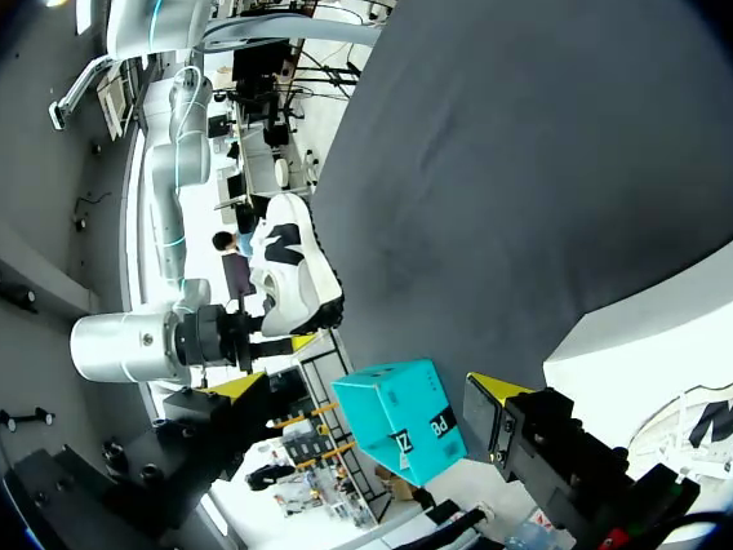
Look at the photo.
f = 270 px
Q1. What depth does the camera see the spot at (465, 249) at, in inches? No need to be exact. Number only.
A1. 18

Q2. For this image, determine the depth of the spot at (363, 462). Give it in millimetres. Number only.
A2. 3155

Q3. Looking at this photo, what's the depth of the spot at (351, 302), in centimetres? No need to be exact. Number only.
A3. 95

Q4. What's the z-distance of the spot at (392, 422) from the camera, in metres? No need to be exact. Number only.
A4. 0.52

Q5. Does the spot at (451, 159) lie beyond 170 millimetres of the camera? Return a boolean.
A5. True

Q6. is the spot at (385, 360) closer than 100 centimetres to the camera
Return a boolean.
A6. True

